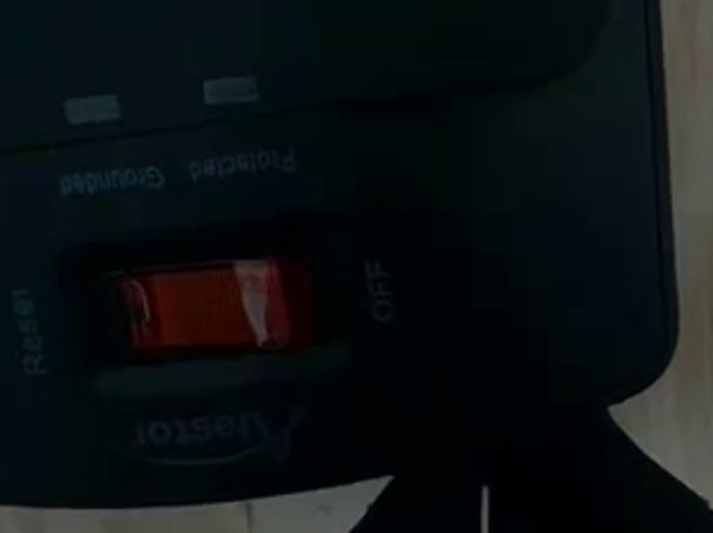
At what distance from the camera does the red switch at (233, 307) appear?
~8.0 centimetres
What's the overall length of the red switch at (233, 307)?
~2.0 centimetres
